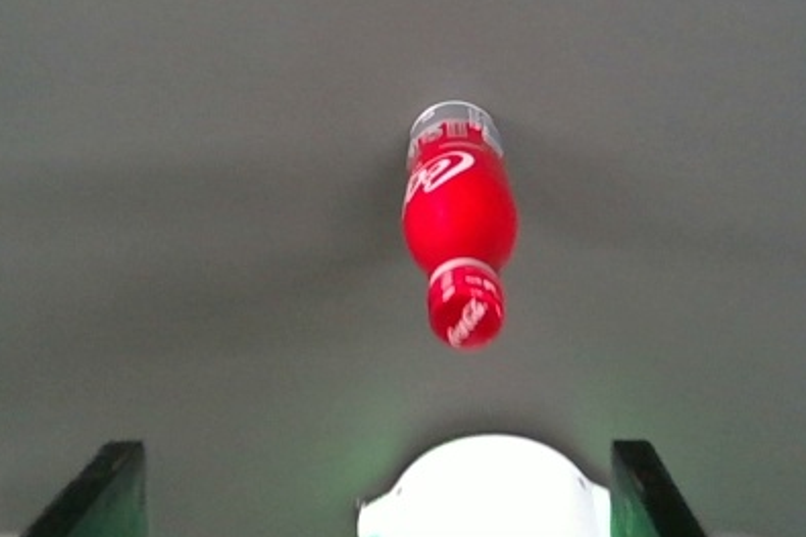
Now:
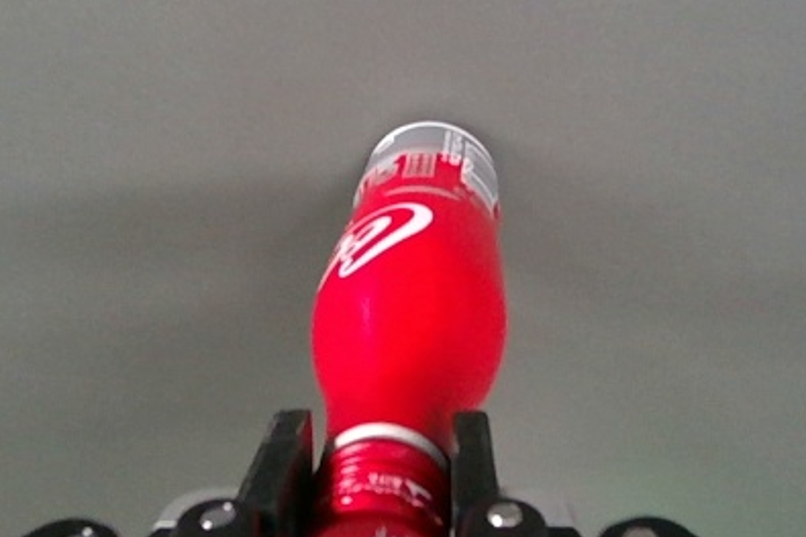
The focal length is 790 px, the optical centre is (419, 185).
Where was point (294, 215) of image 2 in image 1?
[356, 161]
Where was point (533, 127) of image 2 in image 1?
[513, 109]
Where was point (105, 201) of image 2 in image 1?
[232, 147]
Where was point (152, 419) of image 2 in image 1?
[250, 297]
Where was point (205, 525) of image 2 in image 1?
on the gripper
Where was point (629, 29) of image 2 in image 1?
[575, 49]
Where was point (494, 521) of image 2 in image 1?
on the gripper
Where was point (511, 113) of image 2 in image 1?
[499, 99]
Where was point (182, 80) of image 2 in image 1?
[290, 71]
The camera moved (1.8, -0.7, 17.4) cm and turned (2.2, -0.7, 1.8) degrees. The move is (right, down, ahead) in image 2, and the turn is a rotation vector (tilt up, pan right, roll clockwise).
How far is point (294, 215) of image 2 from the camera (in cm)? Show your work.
Same point in image 1: (356, 161)
Lens distortion: small
Without the rotation = (356, 161) rotated by (-2.2, 0.7, -1.8) degrees = (365, 193)
Shift in x = 365 − 294 = 71 px
Pixels from centre = 365 − 419 = -54 px
Depth = (focal length × move right − pixels from centre × move ahead) / shift = (790 × 1.8 − (-54) × 17.4) / 71 = (1422 − (-939.6)) / 71 = 2361.6 / 71 = 33.3 cm
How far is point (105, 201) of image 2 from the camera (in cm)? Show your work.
Same point in image 1: (232, 147)
Lens distortion: small
Without the rotation = (232, 147) rotated by (-2.2, 0.7, -1.8) degrees = (242, 183)
Shift in x = 242 − 105 = 137 px
Pixels from centre = 242 − 419 = -177 px
Depth = (focal length × move right − pixels from centre × move ahead) / shift = (790 × 1.8 − (-177) × 17.4) / 137 = (1422 − (-3079.8)) / 137 = 4501.8 / 137 = 32.9 cm
